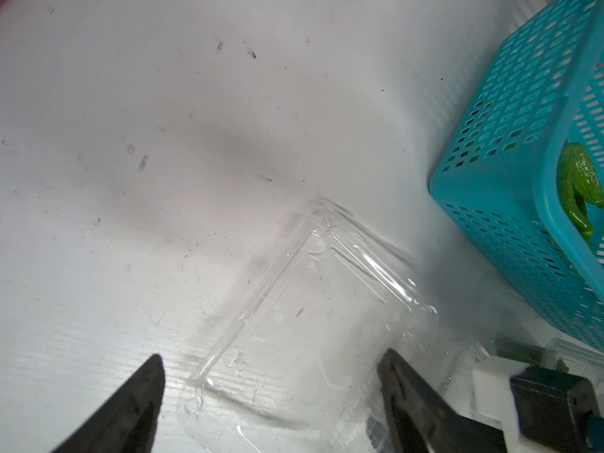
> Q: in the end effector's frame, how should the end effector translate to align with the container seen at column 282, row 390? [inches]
right by 0.5 inches, down by 4.7 inches
